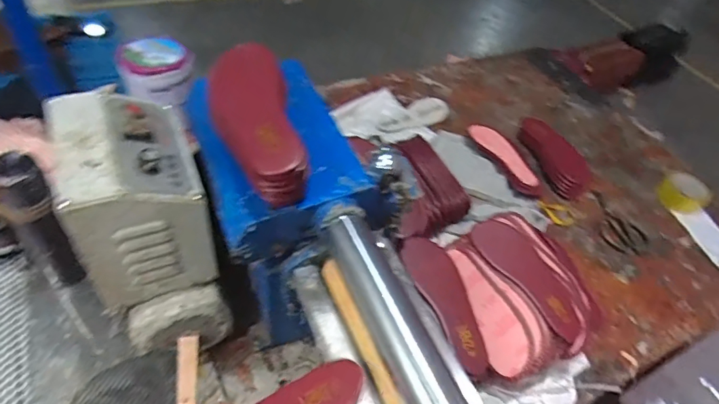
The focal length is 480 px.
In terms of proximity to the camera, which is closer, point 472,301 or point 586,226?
point 472,301

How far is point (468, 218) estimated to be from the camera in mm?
979

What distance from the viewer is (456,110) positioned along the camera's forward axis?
133.3 centimetres

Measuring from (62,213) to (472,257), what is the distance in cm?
57.7

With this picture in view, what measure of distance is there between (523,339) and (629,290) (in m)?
0.356

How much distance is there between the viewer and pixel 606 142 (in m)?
1.276

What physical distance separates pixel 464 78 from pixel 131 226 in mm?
1125

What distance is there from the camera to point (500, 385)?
760 mm

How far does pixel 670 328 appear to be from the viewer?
2.908 ft

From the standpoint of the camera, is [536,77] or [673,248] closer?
[673,248]

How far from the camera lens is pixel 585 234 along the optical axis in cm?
103.0

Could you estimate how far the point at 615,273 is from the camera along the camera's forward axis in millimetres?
973

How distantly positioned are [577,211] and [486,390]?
1.649ft

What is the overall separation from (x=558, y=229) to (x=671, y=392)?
0.848 m

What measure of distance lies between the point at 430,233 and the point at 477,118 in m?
0.492

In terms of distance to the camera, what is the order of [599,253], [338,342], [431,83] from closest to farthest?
[338,342], [599,253], [431,83]

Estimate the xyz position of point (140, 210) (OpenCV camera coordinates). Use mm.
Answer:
(-240, 9, 526)

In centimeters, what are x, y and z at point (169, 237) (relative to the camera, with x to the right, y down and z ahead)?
(-22.8, 4.3, 58.0)

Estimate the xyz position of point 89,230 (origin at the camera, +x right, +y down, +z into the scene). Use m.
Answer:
(-0.288, 0.030, 0.514)

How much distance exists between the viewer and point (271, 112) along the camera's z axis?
1.765 ft

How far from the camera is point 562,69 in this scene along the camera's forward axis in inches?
59.73

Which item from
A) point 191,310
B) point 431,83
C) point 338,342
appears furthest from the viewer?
point 431,83

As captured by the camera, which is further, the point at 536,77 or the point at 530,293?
the point at 536,77
